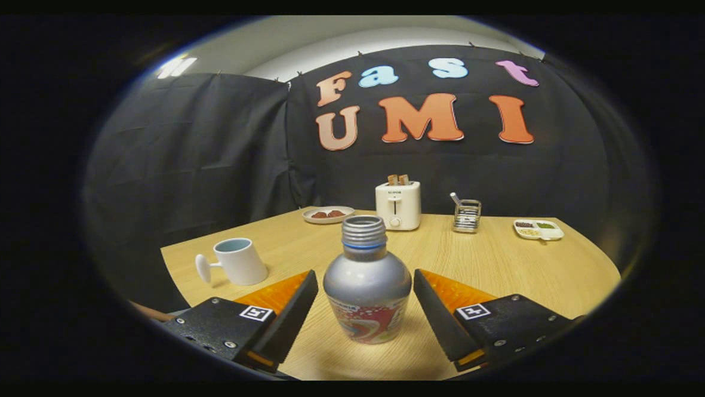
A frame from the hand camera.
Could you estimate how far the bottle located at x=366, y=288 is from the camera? The depth is 121mm.
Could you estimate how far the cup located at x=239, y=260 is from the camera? The depth is 275mm.
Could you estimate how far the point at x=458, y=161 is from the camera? The depth is 747mm.
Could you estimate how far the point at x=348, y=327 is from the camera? The depth is 141mm.
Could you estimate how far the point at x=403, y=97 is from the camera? The depth is 790mm.
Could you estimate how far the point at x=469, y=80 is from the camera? The depth is 604mm.
